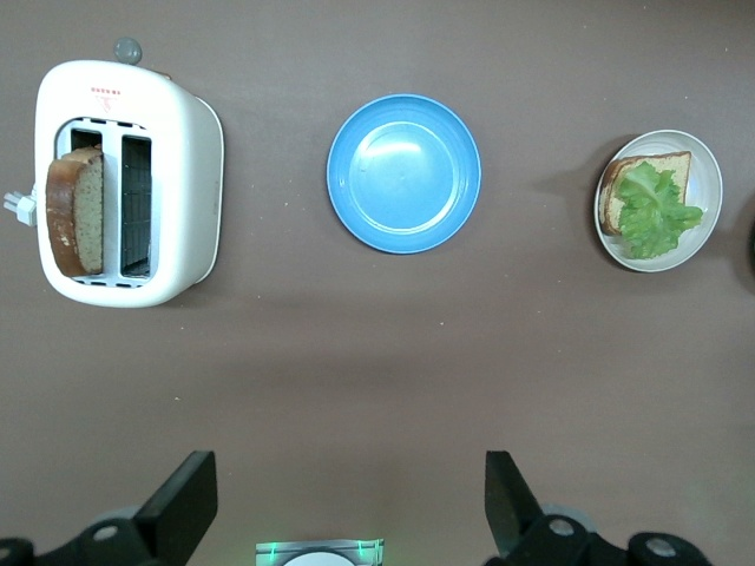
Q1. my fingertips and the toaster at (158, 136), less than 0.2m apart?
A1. No

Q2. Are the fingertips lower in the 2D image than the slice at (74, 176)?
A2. Yes

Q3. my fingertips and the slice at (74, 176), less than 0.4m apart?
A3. Yes

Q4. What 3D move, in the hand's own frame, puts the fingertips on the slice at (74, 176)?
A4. Left 0.234m, up 0.133m and forward 0.208m

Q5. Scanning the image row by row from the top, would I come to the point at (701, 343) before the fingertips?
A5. Yes

